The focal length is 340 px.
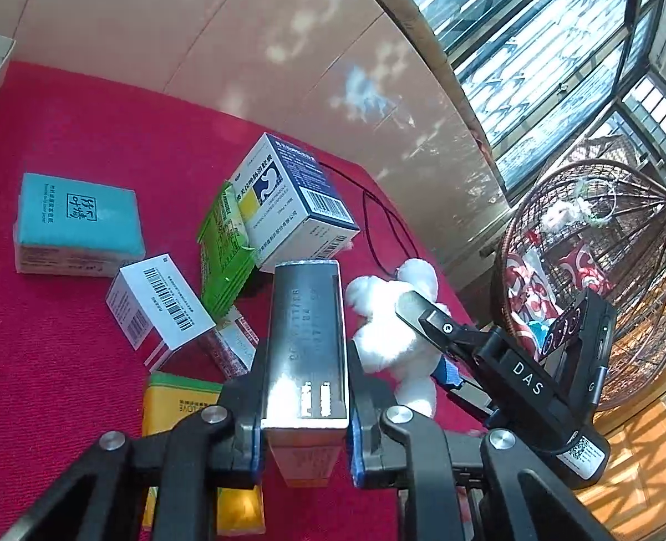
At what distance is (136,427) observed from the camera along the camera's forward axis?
5.11 inches

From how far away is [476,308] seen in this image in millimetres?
2029

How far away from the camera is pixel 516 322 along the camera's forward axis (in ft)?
3.375

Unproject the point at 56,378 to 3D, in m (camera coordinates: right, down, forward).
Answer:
(-0.125, 0.051, 0.112)

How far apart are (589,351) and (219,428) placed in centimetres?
19.9

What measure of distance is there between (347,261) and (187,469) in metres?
0.333

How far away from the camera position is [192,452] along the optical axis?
0.064 m

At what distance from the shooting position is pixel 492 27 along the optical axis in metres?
0.609

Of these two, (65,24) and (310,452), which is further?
(65,24)

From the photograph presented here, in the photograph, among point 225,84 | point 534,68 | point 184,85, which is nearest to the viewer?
point 184,85

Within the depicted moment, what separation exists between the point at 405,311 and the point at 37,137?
0.926ft

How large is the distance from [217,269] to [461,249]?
2110mm

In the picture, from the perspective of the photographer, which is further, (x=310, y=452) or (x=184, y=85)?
(x=184, y=85)

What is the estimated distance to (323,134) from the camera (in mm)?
549

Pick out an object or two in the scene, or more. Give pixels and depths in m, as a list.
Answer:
- wicker hanging chair [588, 273]: 1.362 m
- red cloth [34, 384]: 0.101 m
- long silver box [308, 340]: 0.100 m
- beige wall [200, 7]: 0.255 m

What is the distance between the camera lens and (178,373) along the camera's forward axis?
0.533 feet

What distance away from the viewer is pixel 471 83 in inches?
40.49

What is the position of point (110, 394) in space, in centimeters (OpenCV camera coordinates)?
(-10.4, 6.0, 12.9)
